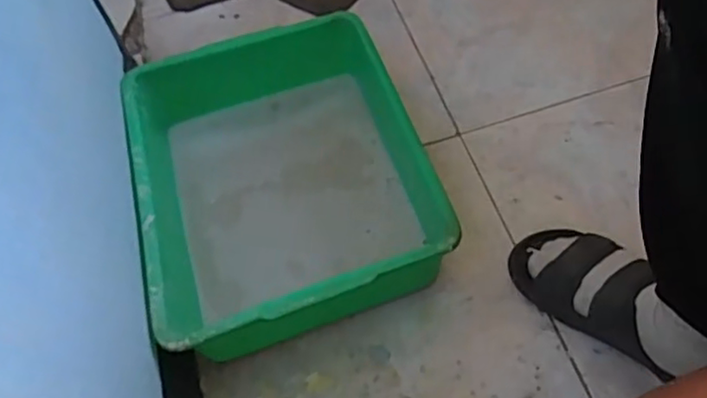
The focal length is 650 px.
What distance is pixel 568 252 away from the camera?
699 millimetres

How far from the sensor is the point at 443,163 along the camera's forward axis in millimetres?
839

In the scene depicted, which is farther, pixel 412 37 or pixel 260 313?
pixel 412 37

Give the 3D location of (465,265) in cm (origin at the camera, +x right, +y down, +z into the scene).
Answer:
(13.4, 7.7, 75.8)

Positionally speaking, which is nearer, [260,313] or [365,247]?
[260,313]

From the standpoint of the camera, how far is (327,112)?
0.870 meters

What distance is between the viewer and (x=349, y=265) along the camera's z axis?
749 mm

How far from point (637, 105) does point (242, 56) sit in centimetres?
54.1

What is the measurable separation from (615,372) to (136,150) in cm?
57.6

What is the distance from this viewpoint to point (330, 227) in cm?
77.8

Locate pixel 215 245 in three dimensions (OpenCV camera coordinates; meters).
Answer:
(-0.159, 0.052, 0.793)

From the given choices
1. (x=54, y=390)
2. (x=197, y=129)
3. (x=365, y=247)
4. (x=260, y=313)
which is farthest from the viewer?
(x=197, y=129)

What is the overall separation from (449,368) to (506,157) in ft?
0.955

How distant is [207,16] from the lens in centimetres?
106.0

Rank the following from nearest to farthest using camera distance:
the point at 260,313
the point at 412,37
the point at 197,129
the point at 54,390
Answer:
the point at 54,390 → the point at 260,313 → the point at 197,129 → the point at 412,37

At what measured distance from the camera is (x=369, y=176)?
820 millimetres

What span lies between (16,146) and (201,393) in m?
0.357

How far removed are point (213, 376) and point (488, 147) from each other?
0.436m

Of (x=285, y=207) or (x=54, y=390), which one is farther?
(x=285, y=207)

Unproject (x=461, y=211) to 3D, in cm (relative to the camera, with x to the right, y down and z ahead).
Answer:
(13.6, 1.5, 79.8)

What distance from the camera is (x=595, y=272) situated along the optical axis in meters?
0.677

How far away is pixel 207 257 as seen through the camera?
0.785m

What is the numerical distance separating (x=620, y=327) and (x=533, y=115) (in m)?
0.349
